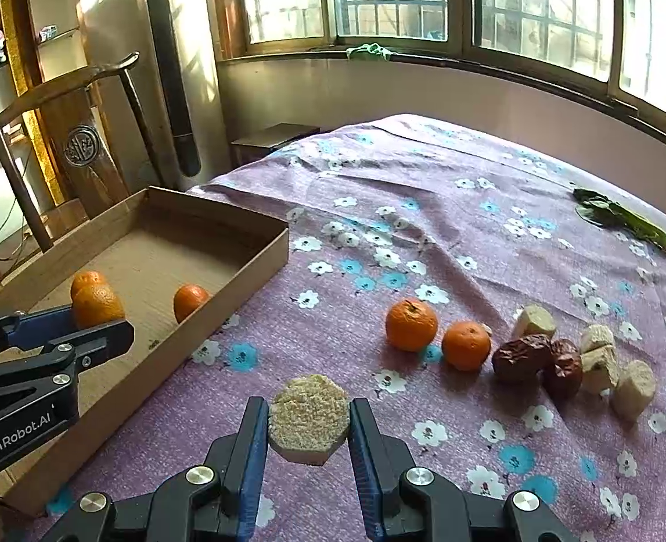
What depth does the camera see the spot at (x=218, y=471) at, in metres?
roughly 0.072 m

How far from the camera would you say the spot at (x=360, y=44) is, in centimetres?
roughly 145.4 cm

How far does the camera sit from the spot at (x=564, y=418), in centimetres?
roughly 19.0 cm

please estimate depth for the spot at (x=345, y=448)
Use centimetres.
roughly 18.4 cm

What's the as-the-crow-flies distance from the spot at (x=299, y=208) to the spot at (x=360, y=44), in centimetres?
roughly 148.6 cm

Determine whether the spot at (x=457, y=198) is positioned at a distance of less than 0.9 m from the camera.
yes

